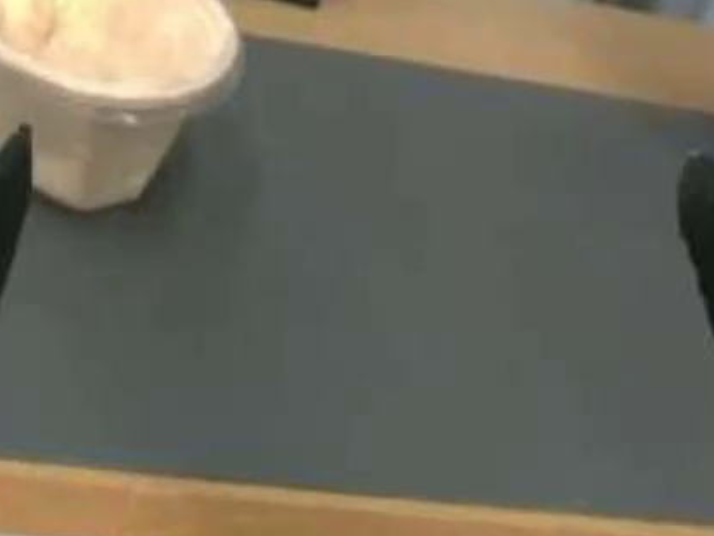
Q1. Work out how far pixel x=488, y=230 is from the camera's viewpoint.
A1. Maybe 47.7 centimeters.

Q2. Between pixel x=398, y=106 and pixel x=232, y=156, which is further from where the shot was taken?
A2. I think pixel x=398, y=106.

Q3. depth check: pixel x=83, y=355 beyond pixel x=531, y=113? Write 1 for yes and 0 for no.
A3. 0

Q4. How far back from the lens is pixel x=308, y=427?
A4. That's 33.1 centimeters.

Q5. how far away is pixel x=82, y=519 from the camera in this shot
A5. I'd say 29.6 centimeters.

